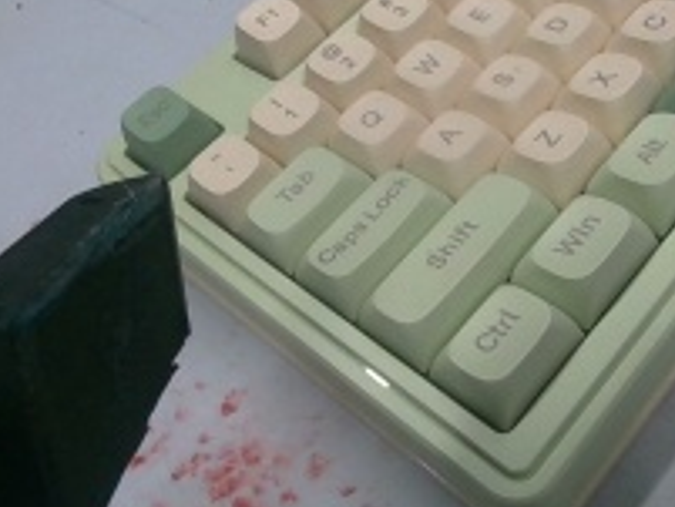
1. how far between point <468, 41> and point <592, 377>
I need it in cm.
Best guess: 9 cm.
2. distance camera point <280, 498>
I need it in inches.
Roughly 6 in.
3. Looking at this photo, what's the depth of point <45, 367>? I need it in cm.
7 cm from the camera.
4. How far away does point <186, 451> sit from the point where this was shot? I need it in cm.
Point <186, 451> sits about 17 cm away.
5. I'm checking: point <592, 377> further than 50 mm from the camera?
Yes.
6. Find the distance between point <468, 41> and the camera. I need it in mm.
Maybe 167 mm.
